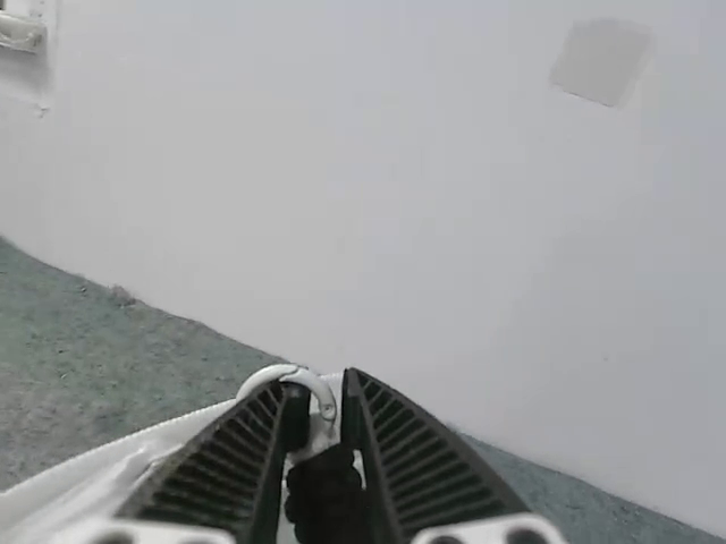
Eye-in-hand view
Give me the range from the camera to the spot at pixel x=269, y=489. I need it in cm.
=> About 9.4 centimeters.
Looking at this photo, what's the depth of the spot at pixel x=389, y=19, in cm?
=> It's about 42.1 centimeters away.
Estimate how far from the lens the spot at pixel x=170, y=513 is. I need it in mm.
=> Estimated at 79 millimeters.
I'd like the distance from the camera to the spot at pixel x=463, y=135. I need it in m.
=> 0.428 meters, roughly.
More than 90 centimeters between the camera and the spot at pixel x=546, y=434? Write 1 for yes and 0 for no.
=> 0
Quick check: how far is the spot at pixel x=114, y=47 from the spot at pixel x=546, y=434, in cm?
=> Around 56.7 centimeters, point to point.
